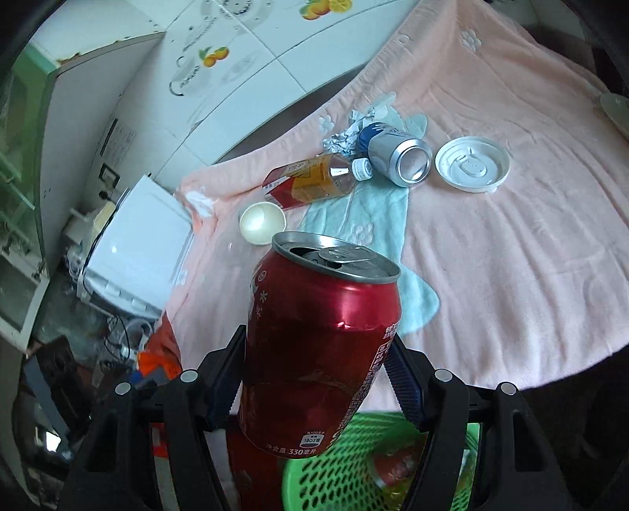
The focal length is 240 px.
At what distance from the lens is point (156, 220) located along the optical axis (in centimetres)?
50.1

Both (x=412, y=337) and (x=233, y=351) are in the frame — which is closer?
(x=233, y=351)

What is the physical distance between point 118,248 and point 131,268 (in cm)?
5.5

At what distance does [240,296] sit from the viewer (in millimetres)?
369

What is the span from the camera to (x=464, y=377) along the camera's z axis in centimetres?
13.4

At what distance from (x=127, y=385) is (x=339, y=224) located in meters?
0.298

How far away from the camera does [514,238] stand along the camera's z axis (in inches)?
6.57

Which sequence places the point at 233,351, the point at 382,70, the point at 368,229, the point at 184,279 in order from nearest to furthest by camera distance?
the point at 233,351
the point at 368,229
the point at 382,70
the point at 184,279

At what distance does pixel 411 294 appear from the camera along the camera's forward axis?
21.2cm

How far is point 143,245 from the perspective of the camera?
18.13 inches

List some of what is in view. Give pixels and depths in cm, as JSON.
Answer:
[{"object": "red can", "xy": [320, 338], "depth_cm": 7.6}]

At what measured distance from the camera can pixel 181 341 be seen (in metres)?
0.415

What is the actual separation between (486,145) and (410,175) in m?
0.116

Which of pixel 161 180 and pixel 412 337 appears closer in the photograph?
pixel 412 337

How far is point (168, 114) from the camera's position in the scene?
429 millimetres

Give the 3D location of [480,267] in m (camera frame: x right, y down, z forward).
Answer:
(0.149, 0.000, 0.180)

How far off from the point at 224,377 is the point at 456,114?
1.481 ft

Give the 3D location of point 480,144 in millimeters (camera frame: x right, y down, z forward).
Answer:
(211, -156, 222)
